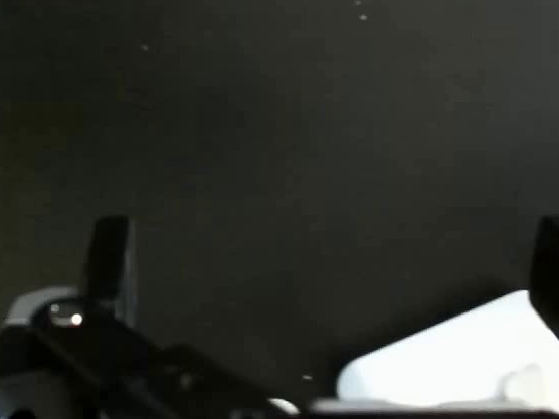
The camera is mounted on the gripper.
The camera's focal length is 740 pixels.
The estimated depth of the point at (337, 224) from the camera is 0.240 m.
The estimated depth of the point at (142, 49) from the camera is 0.204 m.
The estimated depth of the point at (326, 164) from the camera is 0.232 m.
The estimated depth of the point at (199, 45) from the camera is 0.209 m.
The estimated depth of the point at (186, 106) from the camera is 0.213 m.
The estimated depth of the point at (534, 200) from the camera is 0.260 m.
